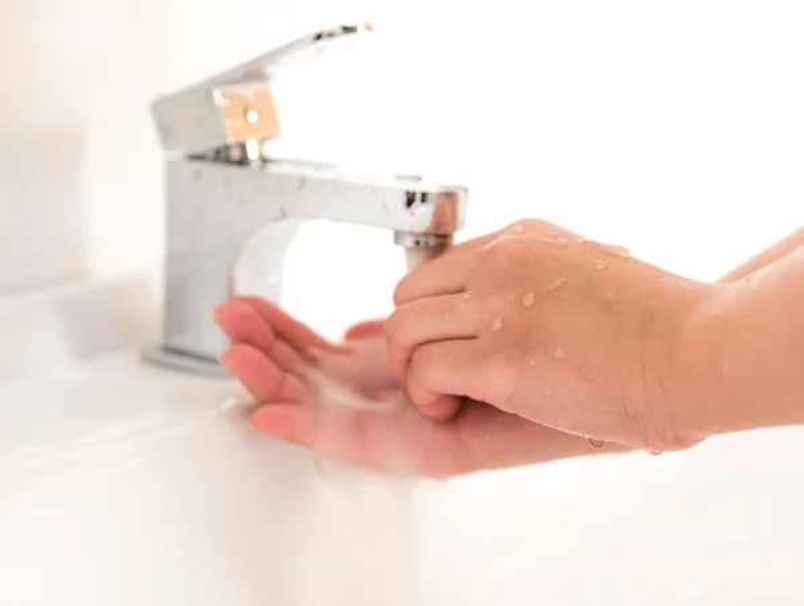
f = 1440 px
### What is the longest measurement of the faucet lever near (240, 98)?
Best guess, 104 millimetres.

### Do you know how wide the faucet lever near (240, 98) is?
It measures about 34 millimetres.

### Tell me the distance between the camera and the faucet lever near (240, 98).
It's roughly 637 millimetres from the lens.

